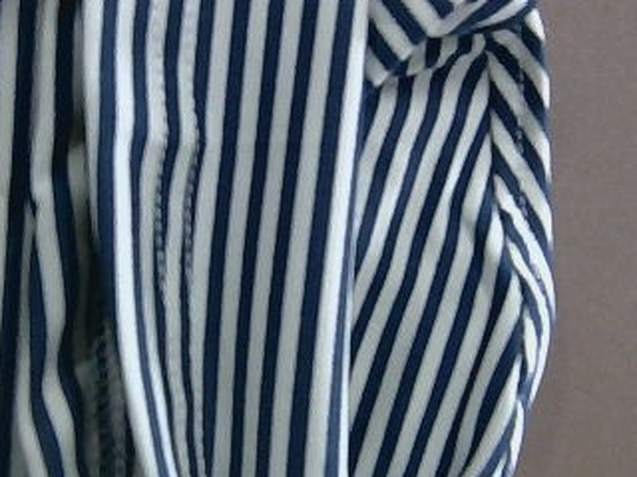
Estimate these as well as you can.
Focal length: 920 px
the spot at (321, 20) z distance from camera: 0.170 m.
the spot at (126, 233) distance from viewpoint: 0.153 m.
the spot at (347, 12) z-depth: 0.171 m.
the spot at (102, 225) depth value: 0.152 m.
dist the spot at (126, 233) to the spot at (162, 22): 0.040 m.
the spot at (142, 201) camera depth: 0.158 m.
